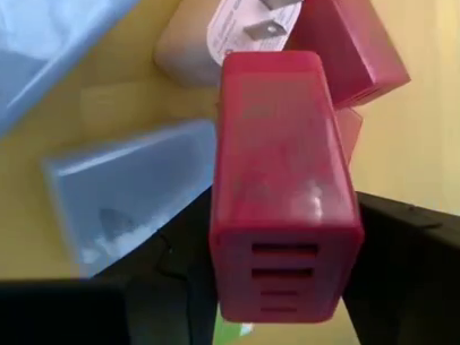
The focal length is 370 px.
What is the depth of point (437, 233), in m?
0.061
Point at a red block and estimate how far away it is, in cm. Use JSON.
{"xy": [286, 230], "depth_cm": 6.3}
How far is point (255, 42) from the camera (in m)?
0.119
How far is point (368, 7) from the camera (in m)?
0.171
